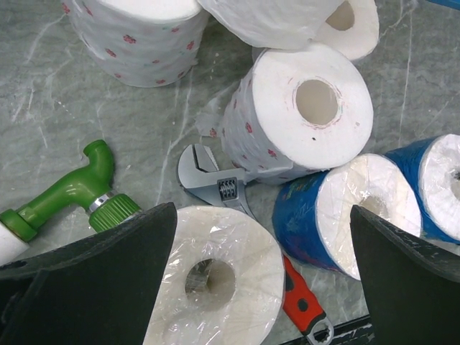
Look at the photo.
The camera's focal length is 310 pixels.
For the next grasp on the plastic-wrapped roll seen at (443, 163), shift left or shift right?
right
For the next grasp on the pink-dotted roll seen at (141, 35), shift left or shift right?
left
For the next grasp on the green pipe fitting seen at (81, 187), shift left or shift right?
left
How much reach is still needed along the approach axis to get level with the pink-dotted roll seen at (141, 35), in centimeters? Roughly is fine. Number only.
14
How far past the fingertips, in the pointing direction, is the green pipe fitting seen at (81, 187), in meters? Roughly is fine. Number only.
0.07
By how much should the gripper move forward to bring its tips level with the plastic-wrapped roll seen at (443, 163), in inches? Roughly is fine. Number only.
5
